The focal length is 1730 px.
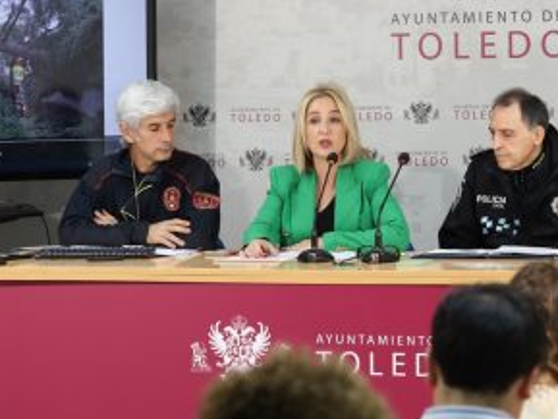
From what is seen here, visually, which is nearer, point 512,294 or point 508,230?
point 512,294

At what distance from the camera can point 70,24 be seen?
618 centimetres

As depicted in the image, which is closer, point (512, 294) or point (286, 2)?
point (512, 294)

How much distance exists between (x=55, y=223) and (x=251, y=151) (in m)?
0.87

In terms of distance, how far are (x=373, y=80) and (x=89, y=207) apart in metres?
1.34

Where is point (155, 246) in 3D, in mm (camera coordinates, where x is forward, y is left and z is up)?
(5373, 385, -114)

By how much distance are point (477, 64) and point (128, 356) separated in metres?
2.16

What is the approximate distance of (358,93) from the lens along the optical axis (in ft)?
21.2

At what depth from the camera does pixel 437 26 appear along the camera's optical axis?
638 cm

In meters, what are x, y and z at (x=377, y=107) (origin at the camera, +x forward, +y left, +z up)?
(6.44, -0.36, 0.38)

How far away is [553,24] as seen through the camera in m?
6.28

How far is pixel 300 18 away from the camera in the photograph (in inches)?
256

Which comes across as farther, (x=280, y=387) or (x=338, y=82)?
(x=338, y=82)

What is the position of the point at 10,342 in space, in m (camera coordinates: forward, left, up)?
(4.84, 0.76, -0.37)

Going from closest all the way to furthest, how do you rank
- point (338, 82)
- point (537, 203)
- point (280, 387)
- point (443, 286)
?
point (280, 387) < point (443, 286) < point (537, 203) < point (338, 82)

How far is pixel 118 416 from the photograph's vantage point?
4.79 m

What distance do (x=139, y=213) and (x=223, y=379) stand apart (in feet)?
12.2

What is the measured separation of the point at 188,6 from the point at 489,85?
1.19m

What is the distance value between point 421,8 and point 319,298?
2.06 m

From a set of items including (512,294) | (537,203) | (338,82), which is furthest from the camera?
(338,82)

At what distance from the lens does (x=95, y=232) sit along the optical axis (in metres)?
5.50

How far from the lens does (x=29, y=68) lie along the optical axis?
20.2 ft

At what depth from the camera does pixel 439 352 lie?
2354 millimetres
